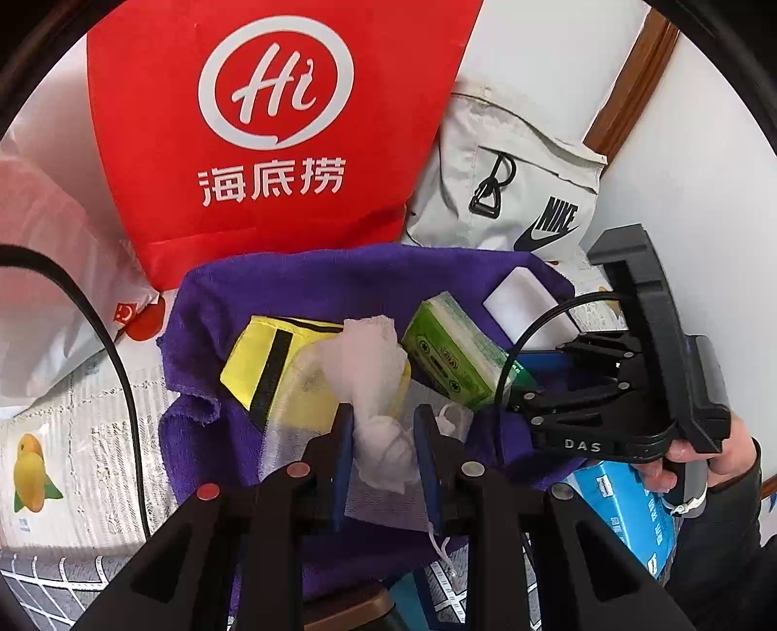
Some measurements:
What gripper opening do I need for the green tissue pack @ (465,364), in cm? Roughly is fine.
4 centimeters
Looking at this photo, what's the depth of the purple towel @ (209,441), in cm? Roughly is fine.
13 centimeters
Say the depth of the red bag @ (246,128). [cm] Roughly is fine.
12 centimeters
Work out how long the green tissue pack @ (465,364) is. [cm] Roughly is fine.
7 centimeters
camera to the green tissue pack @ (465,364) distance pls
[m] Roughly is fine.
0.17 meters
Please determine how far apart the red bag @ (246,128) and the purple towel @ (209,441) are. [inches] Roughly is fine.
7 inches
